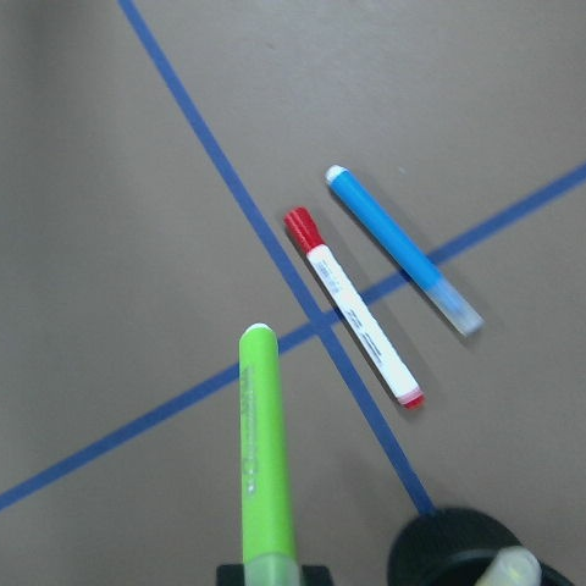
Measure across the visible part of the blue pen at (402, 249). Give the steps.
Actual span ≈ 13.7 cm
Edge pixels: (330, 167), (474, 330)
Span in pixels = √((474 − 330)² + (330 − 167)²) = 217 px
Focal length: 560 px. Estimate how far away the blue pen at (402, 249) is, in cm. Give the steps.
Depth = focal length × actual span ÷ span in pixels = 560 × 13.7 ÷ 217 = 35.4 cm
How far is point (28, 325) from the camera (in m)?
0.41
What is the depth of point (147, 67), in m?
0.43
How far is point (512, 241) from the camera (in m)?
0.35
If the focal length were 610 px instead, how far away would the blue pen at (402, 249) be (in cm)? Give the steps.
Depth = focal length × actual span ÷ span in pixels = 610 × 13.7 ÷ 217 = 38.5 cm
